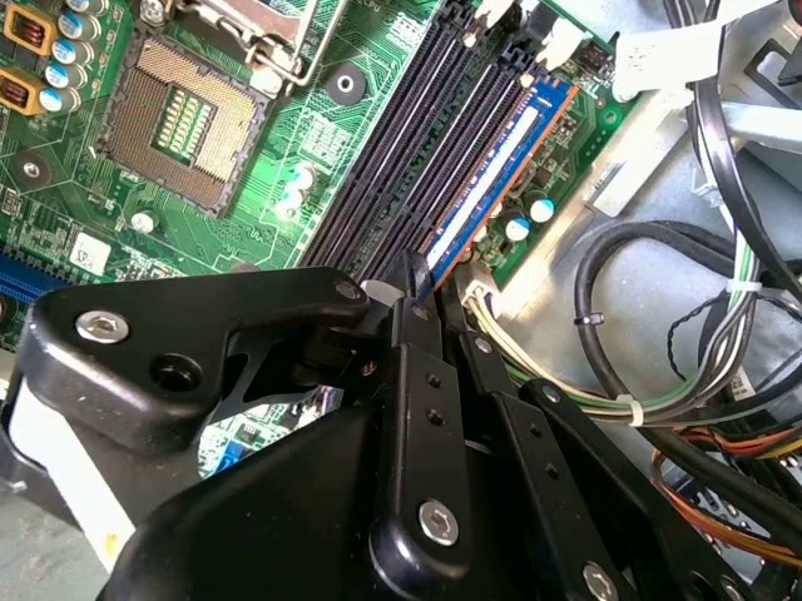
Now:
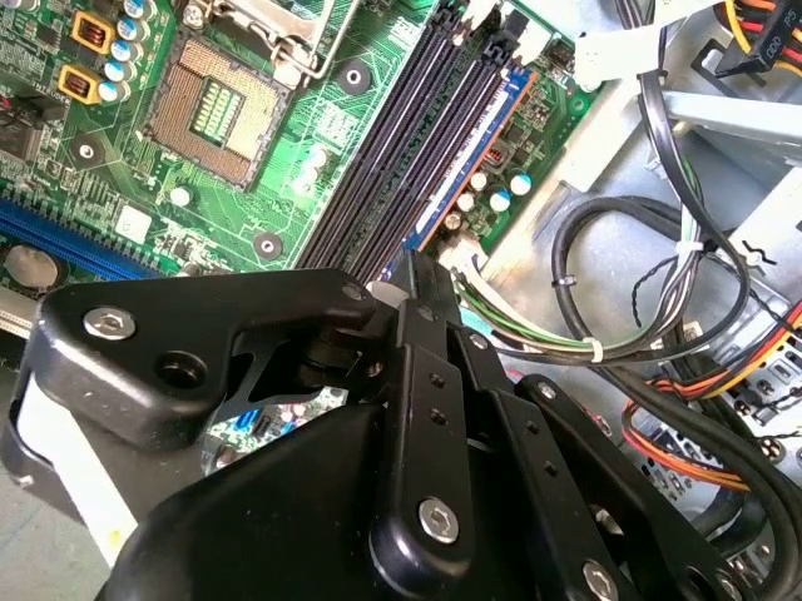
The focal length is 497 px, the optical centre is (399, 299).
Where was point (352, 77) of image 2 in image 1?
[344, 83]
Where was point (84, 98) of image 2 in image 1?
[23, 108]
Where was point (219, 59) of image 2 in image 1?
[185, 62]
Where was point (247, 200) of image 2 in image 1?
[222, 227]
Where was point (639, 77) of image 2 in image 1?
[691, 85]
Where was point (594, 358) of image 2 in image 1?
[632, 422]
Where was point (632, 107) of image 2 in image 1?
[672, 120]
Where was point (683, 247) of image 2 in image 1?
[736, 286]
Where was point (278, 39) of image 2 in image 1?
[254, 38]
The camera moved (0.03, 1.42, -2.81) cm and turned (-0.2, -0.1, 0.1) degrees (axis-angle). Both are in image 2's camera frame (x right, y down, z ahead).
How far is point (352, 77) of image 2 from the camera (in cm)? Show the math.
Same point in image 1: (344, 83)
Lens distortion: small
Without the rotation = (344, 83) rotated by (0.2, 0.1, -0.1) degrees = (344, 81)
Parallax in x = 344 − 352 = -8 px, too small to triangulate
Depth ≈ 17.8 cm
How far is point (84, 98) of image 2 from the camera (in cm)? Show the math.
Same point in image 1: (23, 108)
Lens distortion: small
Without the rotation = (23, 108) rotated by (0.2, 0.1, -0.1) degrees = (24, 107)
Parallax in x = 24 − 84 = -60 px
Pixels from centre = 24 − 399 = -375 px
Depth = (focal length × move right − pixels from centre × move ahead) ÷ parallax = (497 × 0.03 − (-375) × (-2.81)) ÷ (-60) = (14.91 − 1053.75) ÷ (-60) = -1038.84 ÷ (-60) = 17.3 cm
